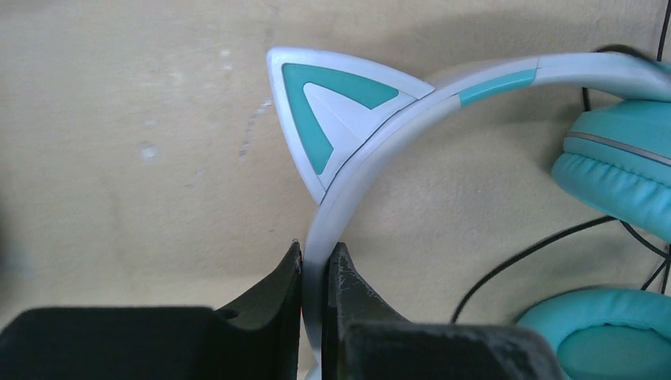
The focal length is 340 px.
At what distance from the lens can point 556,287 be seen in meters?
0.178

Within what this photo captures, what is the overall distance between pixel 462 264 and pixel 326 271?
0.087 metres

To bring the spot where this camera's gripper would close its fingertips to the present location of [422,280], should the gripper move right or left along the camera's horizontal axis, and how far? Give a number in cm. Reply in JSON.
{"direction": "right", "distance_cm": 4.9}

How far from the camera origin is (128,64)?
0.134 meters

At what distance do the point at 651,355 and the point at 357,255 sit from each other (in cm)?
13.0

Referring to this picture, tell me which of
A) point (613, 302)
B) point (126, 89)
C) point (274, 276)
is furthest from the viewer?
point (613, 302)

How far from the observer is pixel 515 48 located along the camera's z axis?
140 millimetres

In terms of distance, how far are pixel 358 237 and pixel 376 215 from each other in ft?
0.044

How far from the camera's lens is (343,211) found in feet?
0.369

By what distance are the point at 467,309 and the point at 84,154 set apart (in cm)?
19.7

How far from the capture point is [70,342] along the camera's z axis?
0.108 ft

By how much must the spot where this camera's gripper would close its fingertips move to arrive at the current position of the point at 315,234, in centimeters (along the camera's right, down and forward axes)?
(-0.1, -1.1, -3.3)

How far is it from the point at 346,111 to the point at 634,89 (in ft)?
0.305

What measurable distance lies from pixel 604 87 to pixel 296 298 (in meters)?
0.118

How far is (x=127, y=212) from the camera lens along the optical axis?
153mm

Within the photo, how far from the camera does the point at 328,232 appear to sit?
0.114 metres

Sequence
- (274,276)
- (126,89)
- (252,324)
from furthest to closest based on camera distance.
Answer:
(126,89)
(274,276)
(252,324)

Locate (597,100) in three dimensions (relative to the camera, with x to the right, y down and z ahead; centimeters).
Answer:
(11.2, -4.0, 14.7)

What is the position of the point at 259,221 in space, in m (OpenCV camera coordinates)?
(-0.038, 0.013, 0.158)

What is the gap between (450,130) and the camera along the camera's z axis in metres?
0.149

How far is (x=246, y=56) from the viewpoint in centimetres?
13.5

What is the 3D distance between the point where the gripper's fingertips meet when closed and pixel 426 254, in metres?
0.054

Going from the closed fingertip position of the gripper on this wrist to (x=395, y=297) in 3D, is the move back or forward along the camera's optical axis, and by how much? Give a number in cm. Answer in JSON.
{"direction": "forward", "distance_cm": 2.6}

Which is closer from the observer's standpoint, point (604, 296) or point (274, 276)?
point (274, 276)

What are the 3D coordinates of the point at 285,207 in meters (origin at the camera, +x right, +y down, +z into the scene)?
(-0.025, 0.007, 0.156)

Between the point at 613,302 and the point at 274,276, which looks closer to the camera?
the point at 274,276

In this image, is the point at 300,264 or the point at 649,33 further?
the point at 649,33
